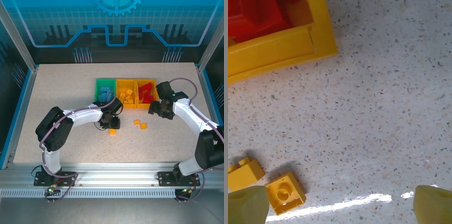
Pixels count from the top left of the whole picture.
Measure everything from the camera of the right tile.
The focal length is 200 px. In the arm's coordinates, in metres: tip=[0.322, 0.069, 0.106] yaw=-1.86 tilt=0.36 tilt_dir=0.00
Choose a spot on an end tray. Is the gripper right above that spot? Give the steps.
End tray: pixel (254, 54)
Where the gripper would land: (351, 145)
Offset right in the picture ≈ -0.065 m
Offset up in the picture ≈ 0.077 m
Picture right, in the arm's axes = (cos(yaw), sin(yaw)) = (cos(-1.86), sin(-1.86)) = (-0.285, -0.958)
Picture up, in the arm's axes = (-sin(yaw), cos(yaw)) = (0.958, -0.285)
Move = offset right * picture right + offset up * picture up = -0.065 * (-0.285, -0.958) + 0.077 * (0.958, -0.285) = (0.092, 0.040) m
New position = tip + move = (0.322, 0.069) + (0.092, 0.040) = (0.414, 0.109) m
Length of the move = sqrt(0.092^2 + 0.040^2) = 0.100 m
Lined up (within 0.02 m)? 0.100 >= 0.02, so no
